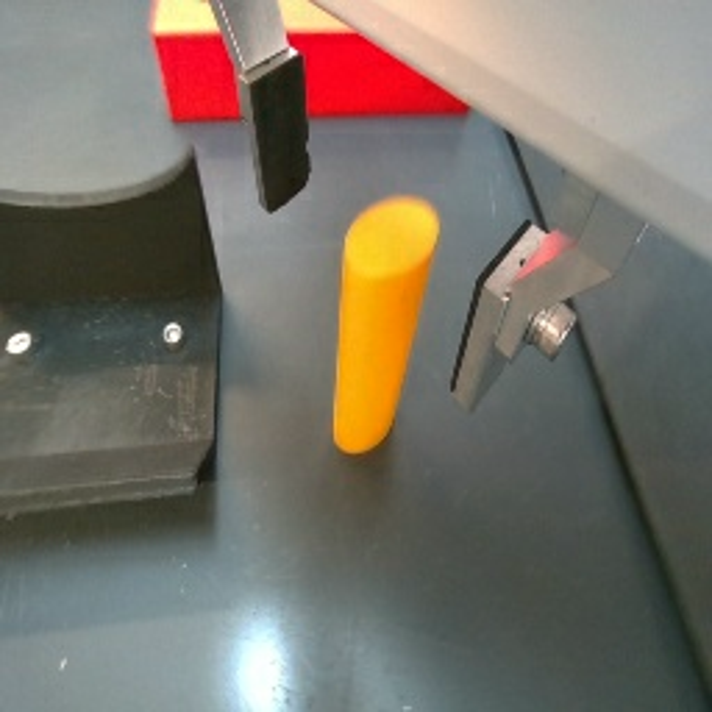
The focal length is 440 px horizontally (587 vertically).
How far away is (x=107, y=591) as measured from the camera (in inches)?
7.23

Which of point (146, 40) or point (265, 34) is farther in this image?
point (146, 40)

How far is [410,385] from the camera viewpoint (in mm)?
236

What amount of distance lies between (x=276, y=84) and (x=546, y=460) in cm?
18.3

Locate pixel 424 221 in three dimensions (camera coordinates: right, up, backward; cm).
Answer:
(2.5, 3.4, -14.5)

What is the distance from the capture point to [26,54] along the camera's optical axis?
1.123 feet

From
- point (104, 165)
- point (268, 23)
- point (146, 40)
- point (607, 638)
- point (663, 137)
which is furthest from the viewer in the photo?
point (146, 40)

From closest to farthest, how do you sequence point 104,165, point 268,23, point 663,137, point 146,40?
point 663,137
point 268,23
point 104,165
point 146,40

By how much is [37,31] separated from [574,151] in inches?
17.66

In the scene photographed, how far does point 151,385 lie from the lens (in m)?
0.22

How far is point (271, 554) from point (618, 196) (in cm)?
17.3

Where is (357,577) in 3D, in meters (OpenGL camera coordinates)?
(0.004, -0.074, -0.193)

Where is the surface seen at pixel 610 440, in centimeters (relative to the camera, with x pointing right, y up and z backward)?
(14.0, -3.4, -22.9)

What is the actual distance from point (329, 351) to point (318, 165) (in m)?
0.12

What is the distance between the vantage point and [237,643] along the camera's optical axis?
0.18 meters

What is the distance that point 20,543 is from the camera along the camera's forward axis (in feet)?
0.62

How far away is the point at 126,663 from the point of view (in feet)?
0.57

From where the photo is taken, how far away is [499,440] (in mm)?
225

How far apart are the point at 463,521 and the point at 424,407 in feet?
0.16

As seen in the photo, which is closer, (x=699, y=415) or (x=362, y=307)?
(x=362, y=307)

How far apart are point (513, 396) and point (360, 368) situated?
11.0 cm

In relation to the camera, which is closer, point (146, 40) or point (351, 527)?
point (351, 527)

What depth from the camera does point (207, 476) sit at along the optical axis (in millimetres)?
208
